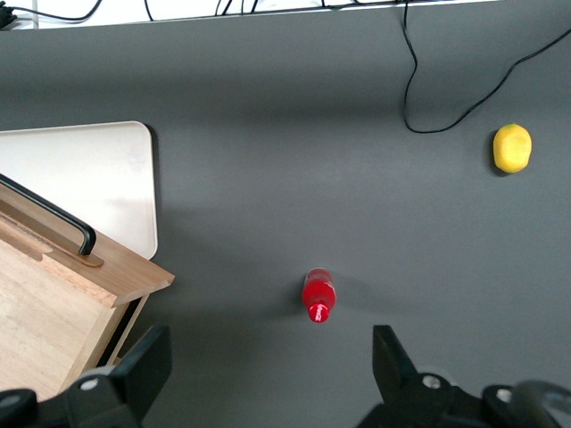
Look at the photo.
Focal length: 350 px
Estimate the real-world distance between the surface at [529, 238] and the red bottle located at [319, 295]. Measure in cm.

41.0

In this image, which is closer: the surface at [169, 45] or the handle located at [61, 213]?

handle located at [61, 213]

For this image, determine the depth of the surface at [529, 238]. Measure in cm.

60.7

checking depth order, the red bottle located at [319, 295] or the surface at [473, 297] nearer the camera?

red bottle located at [319, 295]

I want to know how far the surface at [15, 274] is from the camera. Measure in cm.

45.7

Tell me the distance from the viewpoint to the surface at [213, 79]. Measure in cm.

63.6

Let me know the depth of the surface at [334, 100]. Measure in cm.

62.3

